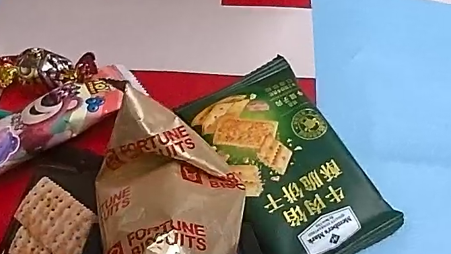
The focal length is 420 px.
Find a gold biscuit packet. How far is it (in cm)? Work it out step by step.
Pixel: (169, 199)
Edge pixels: (101, 229), (237, 247)
Span in pixels = sqrt((237 - 101)**2 + (247 - 229)**2) = 137 px
Actual span ~ 3.4 cm
Distance from the camera = focal length * actual span / span in pixels = 420 * 3.4 / 137 = 10.4 cm
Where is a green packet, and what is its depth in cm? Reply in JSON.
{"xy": [315, 211], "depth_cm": 13.0}
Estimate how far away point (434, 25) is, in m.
0.181
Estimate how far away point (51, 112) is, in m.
0.164
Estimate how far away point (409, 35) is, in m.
0.180
